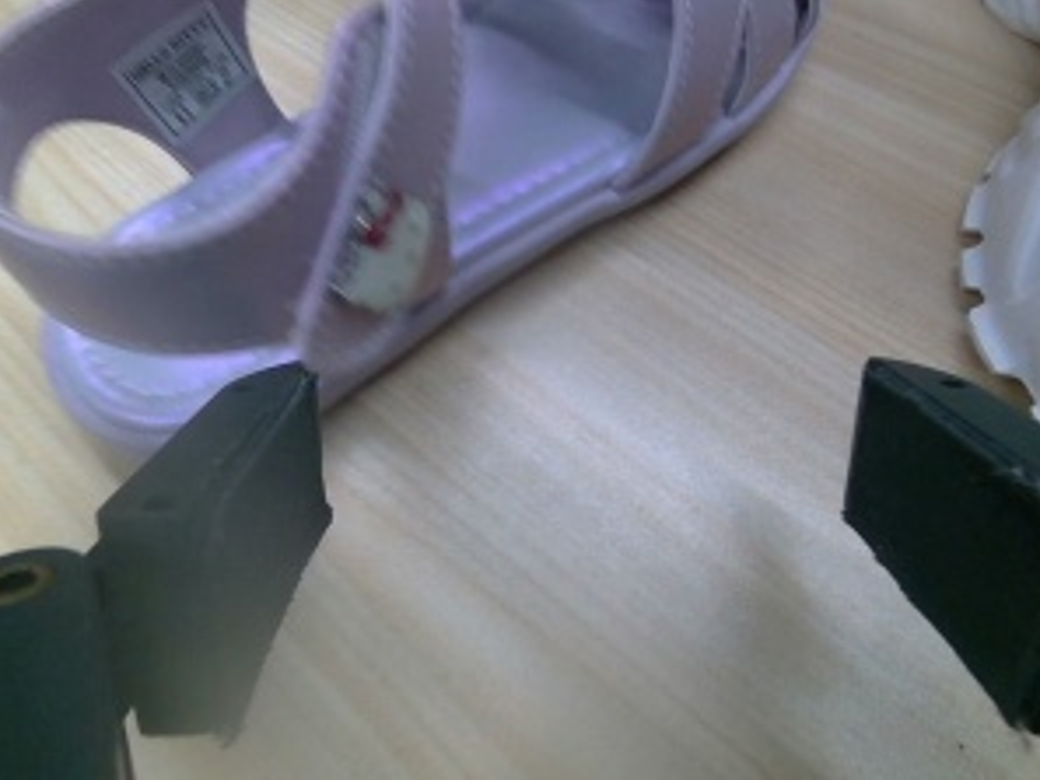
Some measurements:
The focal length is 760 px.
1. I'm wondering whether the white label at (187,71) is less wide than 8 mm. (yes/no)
No.
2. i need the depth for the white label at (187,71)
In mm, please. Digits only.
130
